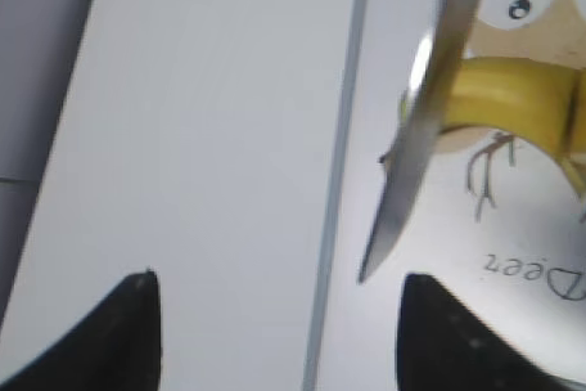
the knife blade at pixel <436, 82> z distance from camera:
31.4 centimeters
left or right the knife blade at pixel <436, 82>:
Right
